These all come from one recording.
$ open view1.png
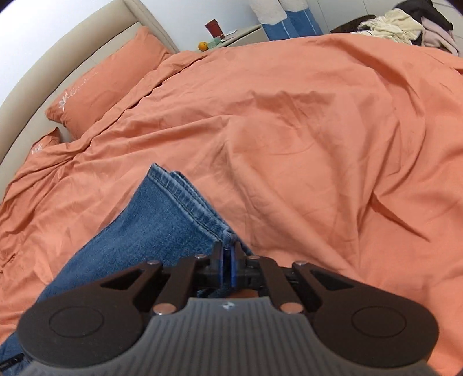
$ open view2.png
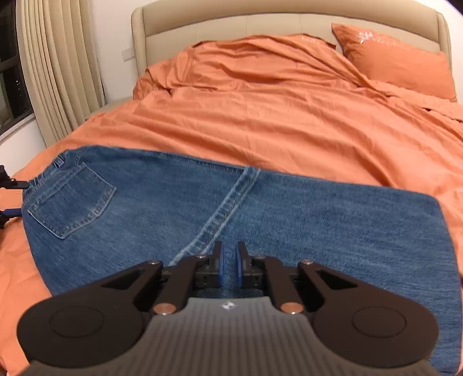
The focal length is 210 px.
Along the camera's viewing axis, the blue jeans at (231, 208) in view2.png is 9.2 inches out.
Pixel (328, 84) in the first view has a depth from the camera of 8.1 inches.
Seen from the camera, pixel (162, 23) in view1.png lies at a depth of 38.9 inches.
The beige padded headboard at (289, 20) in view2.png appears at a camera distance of 31.5 inches.
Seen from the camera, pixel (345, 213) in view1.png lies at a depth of 5.2 inches.
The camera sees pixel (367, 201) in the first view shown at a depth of 5.1 inches.
